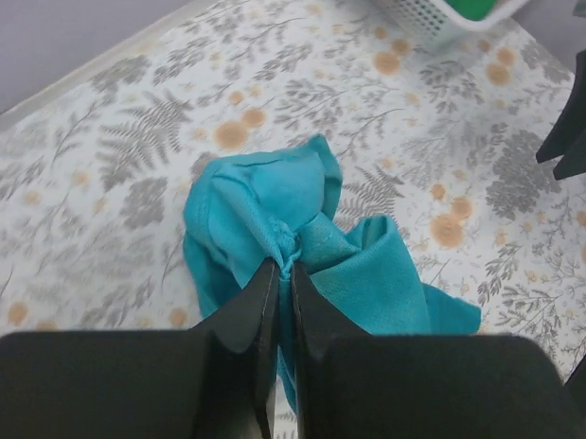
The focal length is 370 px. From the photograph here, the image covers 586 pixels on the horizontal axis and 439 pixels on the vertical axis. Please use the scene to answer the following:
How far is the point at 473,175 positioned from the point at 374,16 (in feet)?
0.945

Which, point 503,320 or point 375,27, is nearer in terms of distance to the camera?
point 503,320

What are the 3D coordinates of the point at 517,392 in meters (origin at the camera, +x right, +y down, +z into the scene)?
(0.018, 0.014, 0.030)

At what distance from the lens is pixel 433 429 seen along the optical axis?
29 millimetres

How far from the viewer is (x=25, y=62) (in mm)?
430

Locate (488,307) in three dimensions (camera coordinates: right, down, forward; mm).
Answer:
(250, 114, 476)

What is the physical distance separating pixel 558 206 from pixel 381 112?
285 mm

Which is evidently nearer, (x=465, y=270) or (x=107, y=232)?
(x=107, y=232)

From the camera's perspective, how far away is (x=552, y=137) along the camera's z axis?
0.423 m

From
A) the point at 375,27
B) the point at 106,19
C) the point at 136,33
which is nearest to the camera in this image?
the point at 106,19

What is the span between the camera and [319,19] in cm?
56.1

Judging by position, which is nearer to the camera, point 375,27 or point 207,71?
point 207,71

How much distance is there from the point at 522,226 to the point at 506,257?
5.5 cm

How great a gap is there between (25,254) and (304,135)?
369mm

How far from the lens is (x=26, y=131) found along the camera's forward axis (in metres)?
0.455

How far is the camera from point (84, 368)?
3.1 cm

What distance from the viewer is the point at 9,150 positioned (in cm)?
44.5

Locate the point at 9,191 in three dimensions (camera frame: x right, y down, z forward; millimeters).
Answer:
(-338, -33, 433)

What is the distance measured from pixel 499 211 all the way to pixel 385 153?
0.580ft

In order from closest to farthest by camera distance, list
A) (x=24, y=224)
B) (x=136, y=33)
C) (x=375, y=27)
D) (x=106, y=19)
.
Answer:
(x=24, y=224), (x=106, y=19), (x=136, y=33), (x=375, y=27)

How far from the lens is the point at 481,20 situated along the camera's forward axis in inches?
18.58

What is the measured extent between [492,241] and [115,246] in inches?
19.03

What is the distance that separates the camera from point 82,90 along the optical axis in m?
0.480
